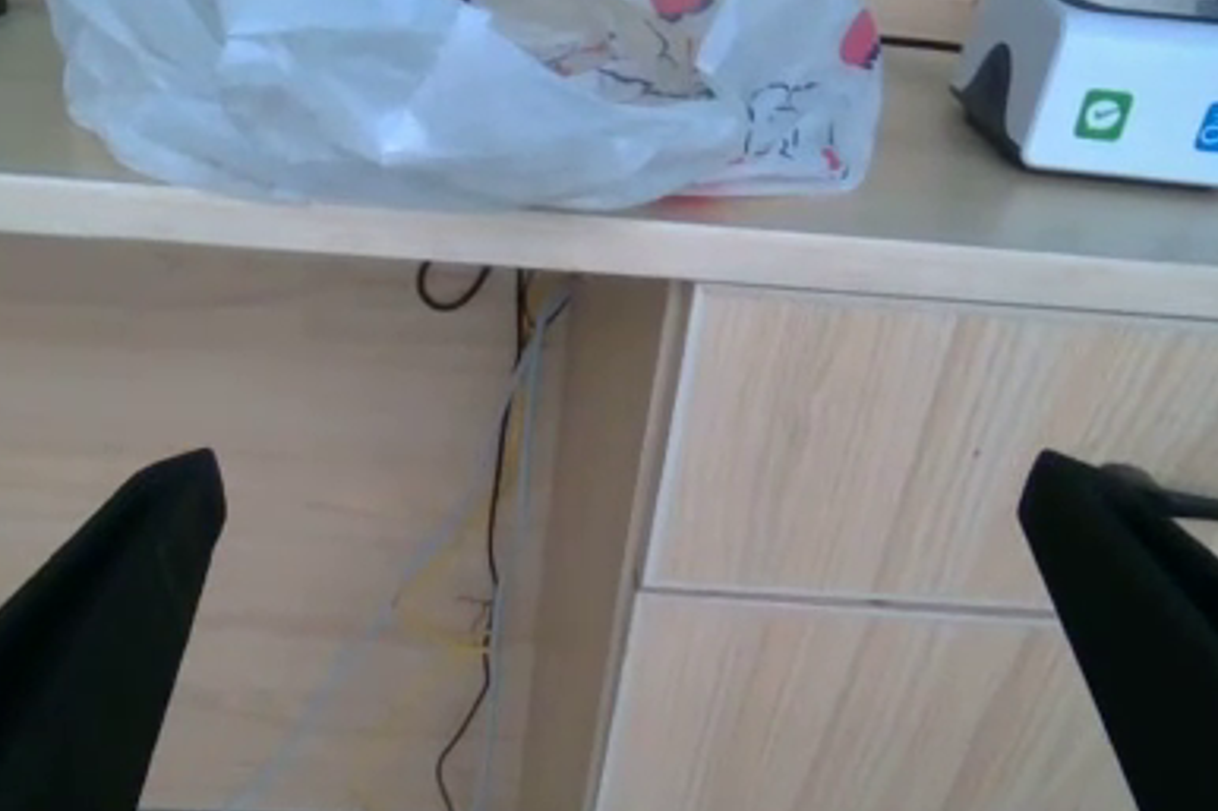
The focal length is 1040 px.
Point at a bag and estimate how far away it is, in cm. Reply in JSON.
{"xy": [279, 77], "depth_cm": 23.3}
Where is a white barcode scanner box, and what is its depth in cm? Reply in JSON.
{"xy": [1134, 74], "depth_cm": 36.8}
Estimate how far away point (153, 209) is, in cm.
32.2
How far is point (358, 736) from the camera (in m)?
1.147
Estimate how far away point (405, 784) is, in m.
1.194
